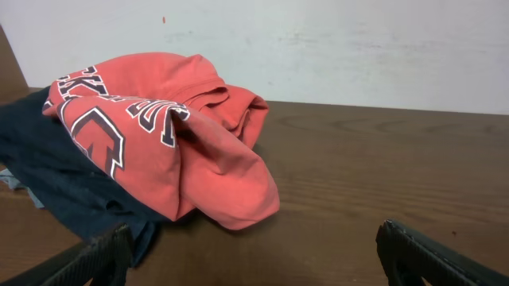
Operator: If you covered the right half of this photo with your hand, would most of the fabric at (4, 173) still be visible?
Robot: Yes.
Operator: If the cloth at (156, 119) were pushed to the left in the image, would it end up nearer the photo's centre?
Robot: No.
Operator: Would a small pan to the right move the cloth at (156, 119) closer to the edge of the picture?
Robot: Yes.
